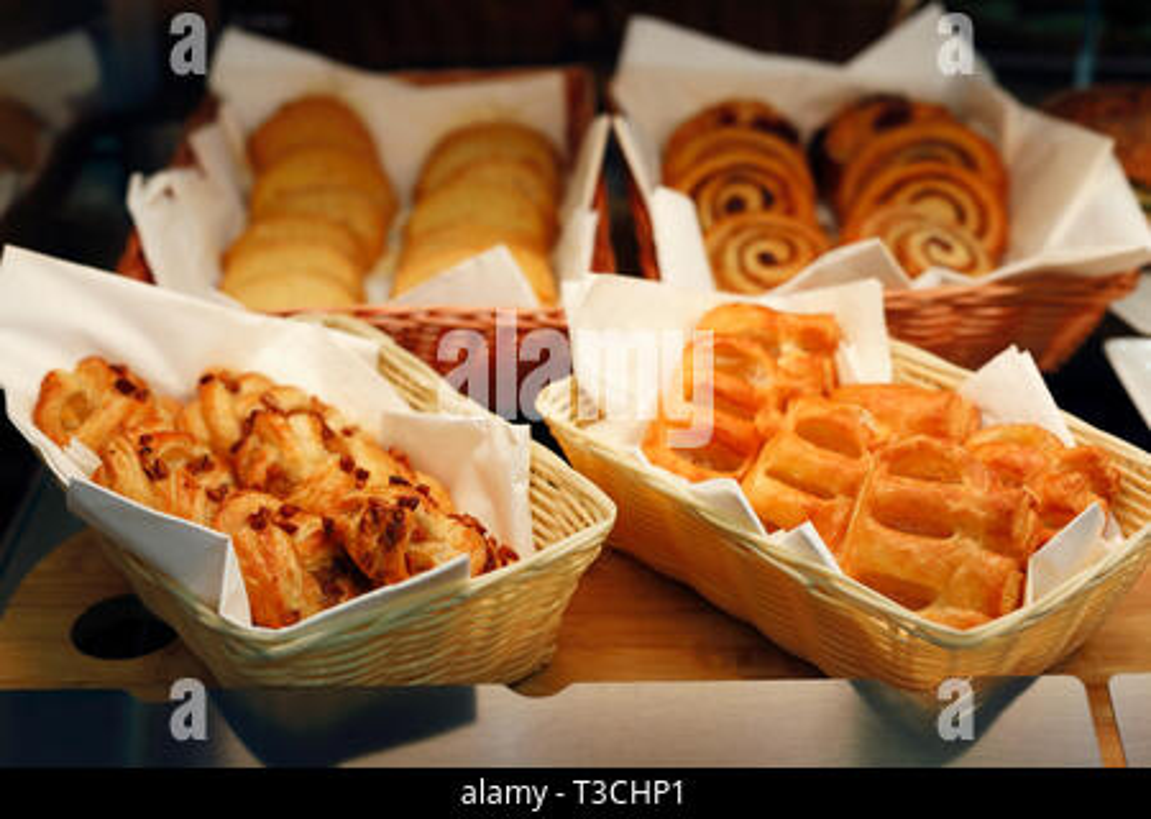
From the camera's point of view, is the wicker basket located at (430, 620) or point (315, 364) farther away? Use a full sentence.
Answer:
Between point (315, 364) and the wicker basket located at (430, 620), the one lying at greater depth is point (315, 364).
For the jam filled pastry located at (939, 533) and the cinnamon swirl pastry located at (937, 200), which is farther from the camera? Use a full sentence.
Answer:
Looking at the jam filled pastry located at (939, 533) and the cinnamon swirl pastry located at (937, 200), the one further back is the cinnamon swirl pastry.
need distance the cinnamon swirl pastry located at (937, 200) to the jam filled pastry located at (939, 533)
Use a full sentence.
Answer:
The vector from the cinnamon swirl pastry located at (937, 200) to the jam filled pastry located at (939, 533) has a length of 17.9 inches.
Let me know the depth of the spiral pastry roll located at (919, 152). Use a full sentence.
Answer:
The depth of the spiral pastry roll located at (919, 152) is 49.7 inches.
